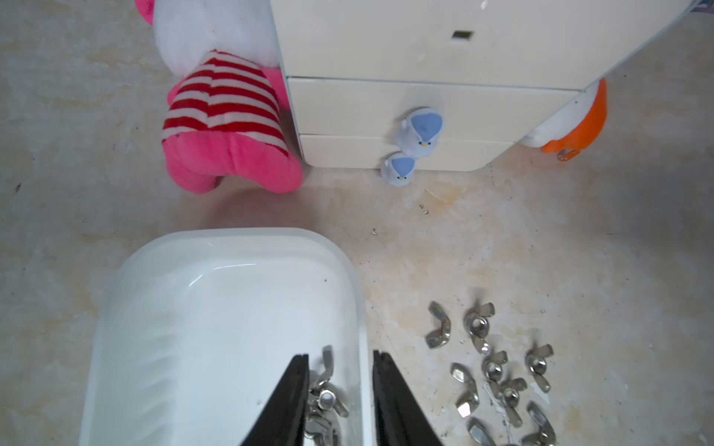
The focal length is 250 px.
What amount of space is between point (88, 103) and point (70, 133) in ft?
0.111

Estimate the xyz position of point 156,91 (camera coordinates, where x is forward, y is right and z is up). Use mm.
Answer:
(253, -193, 126)

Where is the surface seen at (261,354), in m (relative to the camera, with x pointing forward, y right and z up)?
(0.207, -0.071, -0.101)

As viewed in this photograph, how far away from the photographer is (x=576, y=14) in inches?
4.16

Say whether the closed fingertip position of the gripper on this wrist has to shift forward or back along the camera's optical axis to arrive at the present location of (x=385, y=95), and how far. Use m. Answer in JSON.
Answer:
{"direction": "forward", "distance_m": 0.056}

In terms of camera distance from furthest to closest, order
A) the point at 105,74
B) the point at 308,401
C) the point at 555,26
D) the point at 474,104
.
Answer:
the point at 105,74 > the point at 474,104 > the point at 555,26 > the point at 308,401

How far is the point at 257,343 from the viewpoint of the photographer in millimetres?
209

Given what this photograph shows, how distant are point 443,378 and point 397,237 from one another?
11.9 cm

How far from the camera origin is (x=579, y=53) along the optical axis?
0.122 meters

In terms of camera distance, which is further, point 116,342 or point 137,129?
point 137,129

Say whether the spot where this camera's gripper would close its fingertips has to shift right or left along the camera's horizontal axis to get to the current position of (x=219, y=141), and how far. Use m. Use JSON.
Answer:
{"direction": "left", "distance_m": 0.087}

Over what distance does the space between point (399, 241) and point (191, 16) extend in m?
0.231

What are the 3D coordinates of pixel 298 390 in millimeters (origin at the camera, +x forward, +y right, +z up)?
(67, -13, -42)

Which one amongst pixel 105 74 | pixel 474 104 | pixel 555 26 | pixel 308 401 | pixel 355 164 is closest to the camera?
pixel 308 401

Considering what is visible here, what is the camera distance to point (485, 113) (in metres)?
0.165

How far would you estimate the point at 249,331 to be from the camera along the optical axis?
21.0 centimetres

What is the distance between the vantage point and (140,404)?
180 mm

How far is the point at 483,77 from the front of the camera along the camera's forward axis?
13.8 centimetres

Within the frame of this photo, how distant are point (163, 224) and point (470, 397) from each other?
302 mm

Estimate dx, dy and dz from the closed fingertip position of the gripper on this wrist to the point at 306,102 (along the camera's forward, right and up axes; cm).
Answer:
(5.8, -2.5, 12.0)

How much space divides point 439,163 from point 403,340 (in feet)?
0.502

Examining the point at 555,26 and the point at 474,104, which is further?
the point at 474,104

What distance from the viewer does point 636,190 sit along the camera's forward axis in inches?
10.07

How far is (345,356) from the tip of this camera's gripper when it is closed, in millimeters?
128

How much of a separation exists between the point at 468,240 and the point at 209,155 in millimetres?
228

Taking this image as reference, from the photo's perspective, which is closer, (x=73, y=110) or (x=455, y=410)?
(x=455, y=410)

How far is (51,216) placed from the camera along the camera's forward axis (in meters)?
0.223
